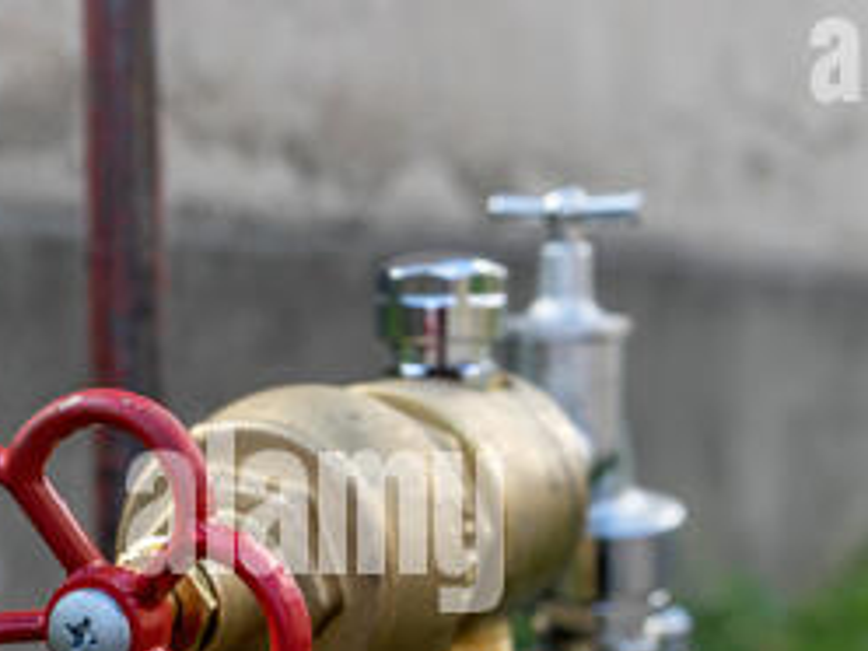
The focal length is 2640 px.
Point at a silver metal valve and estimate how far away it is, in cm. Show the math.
Position in the image: (575, 320)
Opposite edges: (554, 190), (600, 491)
Size in the image = √((600 - 554)² + (491 - 190)²) = 304 px
Physical size ≈ 7.9 cm
Depth = focal length · physical size / size in the image = 2640 · 7.9 / 304 = 68.6 cm
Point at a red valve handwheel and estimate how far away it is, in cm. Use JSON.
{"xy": [89, 631], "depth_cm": 47.1}
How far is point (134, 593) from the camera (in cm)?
47.0
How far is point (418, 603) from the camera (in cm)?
54.3
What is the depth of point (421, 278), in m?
0.62
